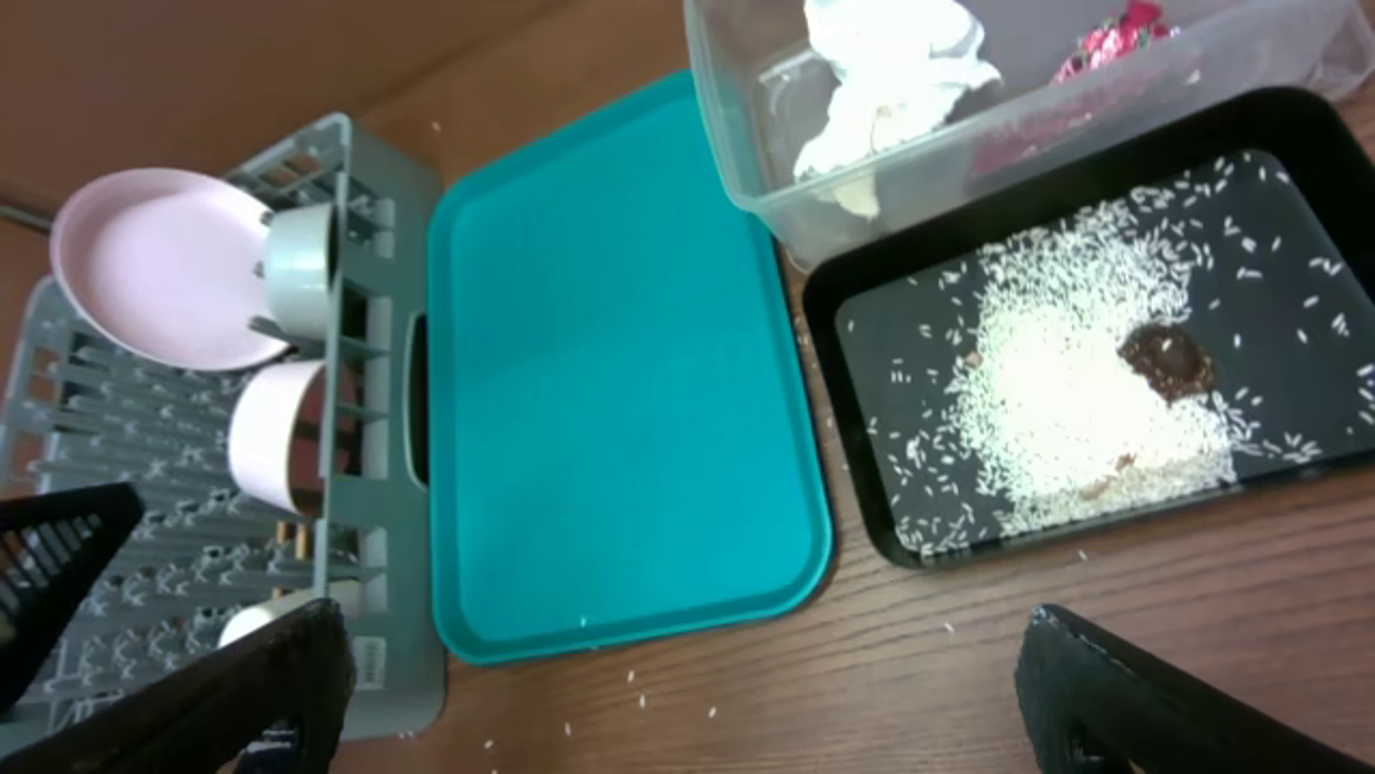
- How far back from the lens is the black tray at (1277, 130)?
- 0.358 m
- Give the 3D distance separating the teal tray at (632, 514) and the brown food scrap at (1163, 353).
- 0.320 m
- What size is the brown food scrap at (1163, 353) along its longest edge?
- 0.042 m
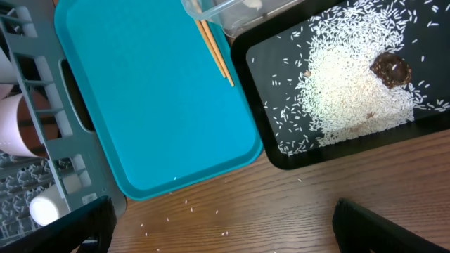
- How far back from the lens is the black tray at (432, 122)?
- 0.256 m
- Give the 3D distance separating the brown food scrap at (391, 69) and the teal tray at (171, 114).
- 0.312 m
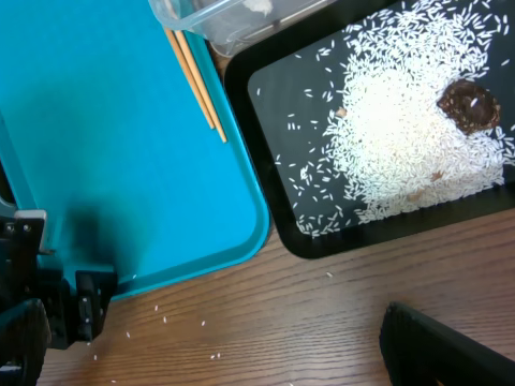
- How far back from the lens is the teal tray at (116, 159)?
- 0.395 m
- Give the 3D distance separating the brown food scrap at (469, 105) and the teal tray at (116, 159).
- 0.331 m
